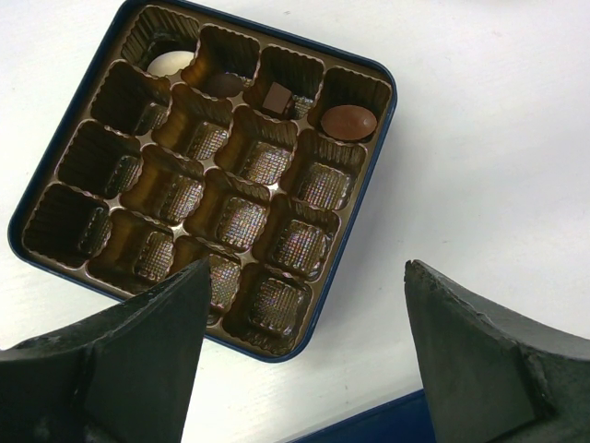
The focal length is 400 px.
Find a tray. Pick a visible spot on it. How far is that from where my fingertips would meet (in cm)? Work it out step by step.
Where the fingertips would meet: at (306, 268), depth: about 15.0 cm
Tray: at (183, 177), depth: about 28.0 cm
Forward = object depth - fingertip depth = 28.0 - 15.0 = 13.0 cm
Right of the fingertips: about -8.8 cm
Down from the fingertips: about -4.9 cm
Total distance = sqrt(forward^2 + right^2 + down^2) = sqrt(13.0^2 + (-8.8)^2 + (-4.9)^2) = 16.4 cm
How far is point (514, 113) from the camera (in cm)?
28.6
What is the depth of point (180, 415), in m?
0.115
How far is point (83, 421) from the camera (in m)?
0.066
